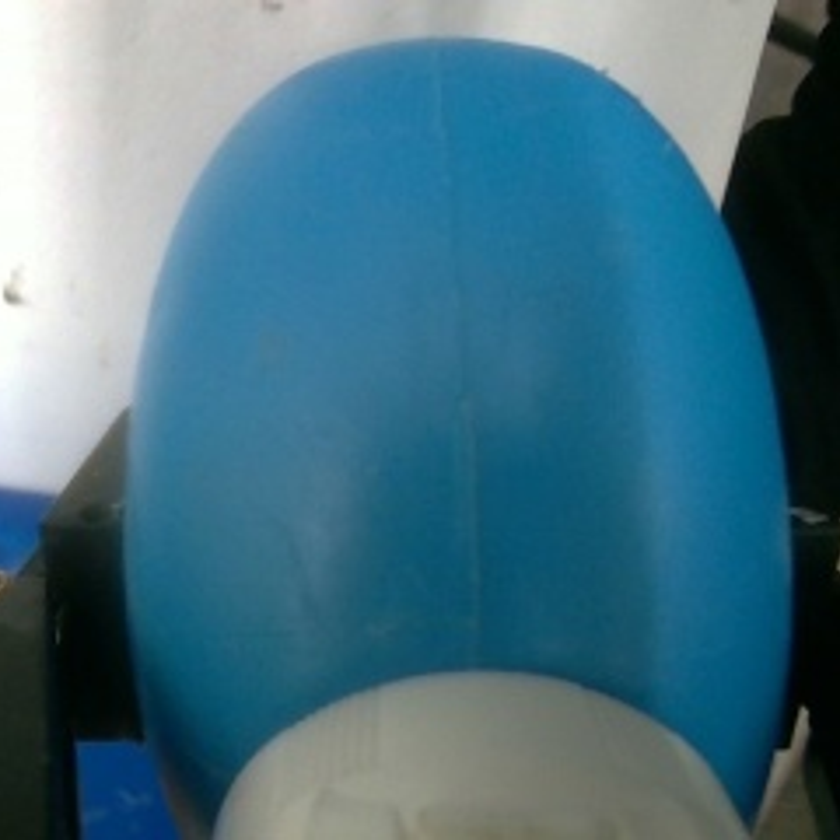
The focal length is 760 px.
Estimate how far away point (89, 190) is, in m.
0.28
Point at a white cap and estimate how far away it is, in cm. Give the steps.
Location: (481, 754)
Opposite edges: (253, 756), (698, 756)
Span in pixels = 698 - 253 = 445 px
True span ~ 3.3 cm
Distance from the camera = focal length * true span / span in pixels = 760 * 3.3 / 445 = 5.6 cm
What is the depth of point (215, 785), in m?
0.07
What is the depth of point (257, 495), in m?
0.07
